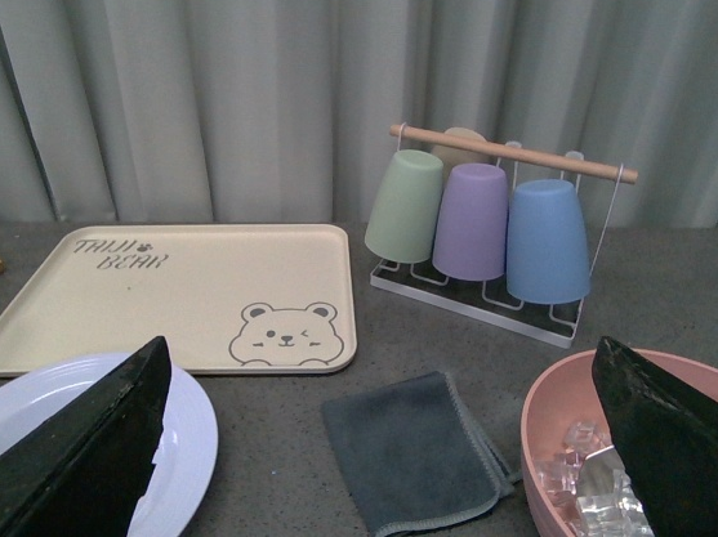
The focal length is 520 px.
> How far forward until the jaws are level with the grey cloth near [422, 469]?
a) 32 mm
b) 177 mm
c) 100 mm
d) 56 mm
b
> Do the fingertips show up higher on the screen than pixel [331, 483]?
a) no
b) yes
b
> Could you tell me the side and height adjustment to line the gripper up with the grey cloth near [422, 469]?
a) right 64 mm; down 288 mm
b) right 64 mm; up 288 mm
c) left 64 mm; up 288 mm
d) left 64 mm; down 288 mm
a
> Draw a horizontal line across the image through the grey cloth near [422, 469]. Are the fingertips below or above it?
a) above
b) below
a
